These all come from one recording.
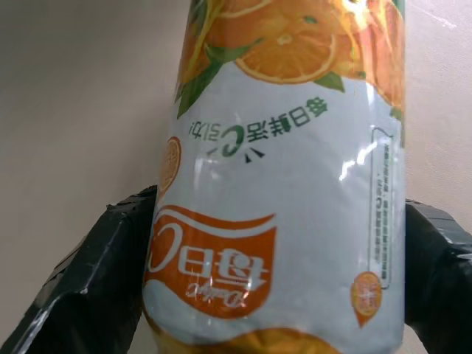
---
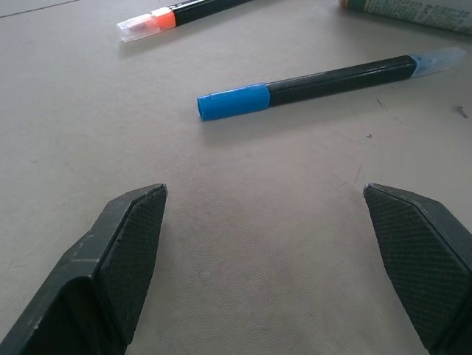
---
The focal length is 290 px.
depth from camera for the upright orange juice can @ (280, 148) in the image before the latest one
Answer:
~2.3 in
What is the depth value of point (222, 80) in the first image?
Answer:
~2.4 in
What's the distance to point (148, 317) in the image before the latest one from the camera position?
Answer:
~2.4 in
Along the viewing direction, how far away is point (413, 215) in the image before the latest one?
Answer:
~2.8 in
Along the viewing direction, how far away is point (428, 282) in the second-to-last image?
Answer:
~2.5 in
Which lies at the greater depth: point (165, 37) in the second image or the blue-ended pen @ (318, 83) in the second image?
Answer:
point (165, 37) in the second image
